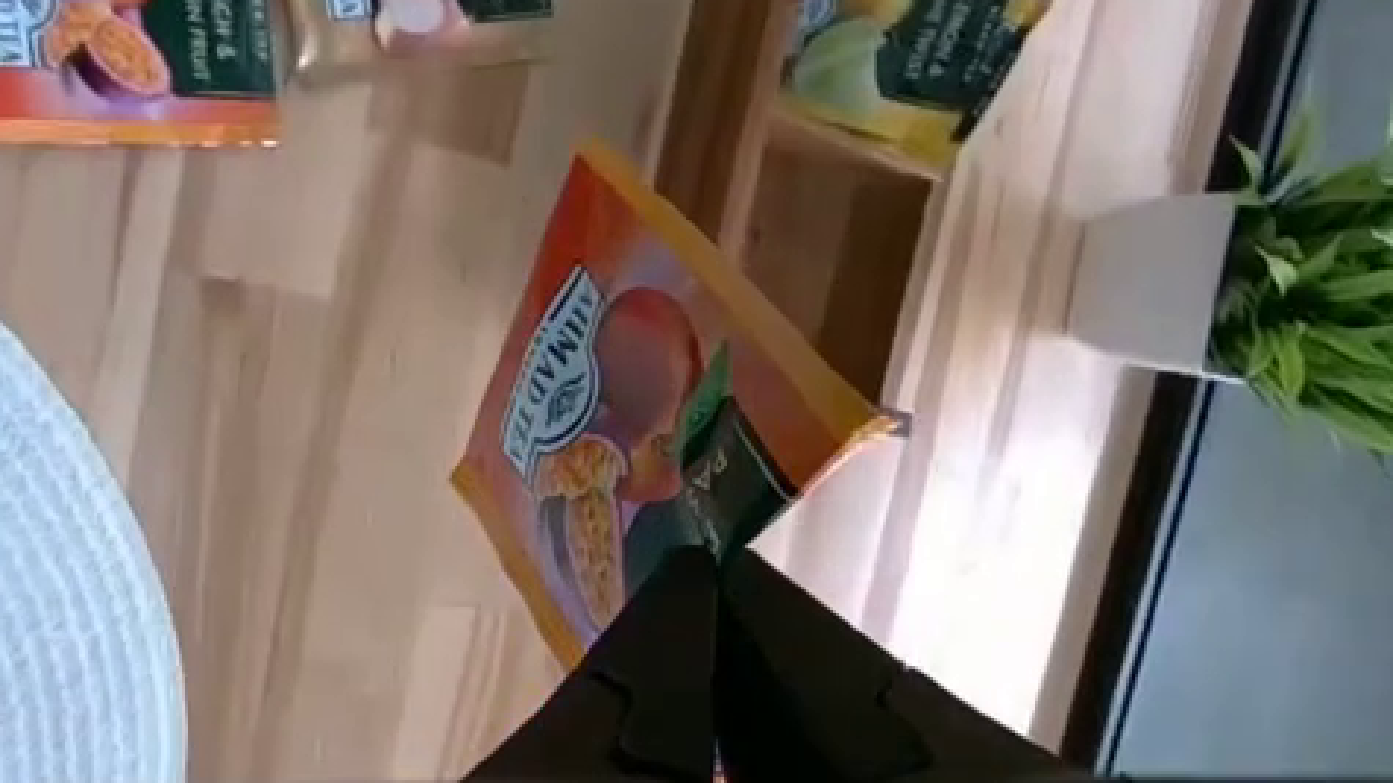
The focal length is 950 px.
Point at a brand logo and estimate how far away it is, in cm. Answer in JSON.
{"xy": [561, 385], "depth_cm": 13.6}
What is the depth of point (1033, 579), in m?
0.422
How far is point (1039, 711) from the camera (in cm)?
44.0
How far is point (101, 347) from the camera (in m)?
0.243
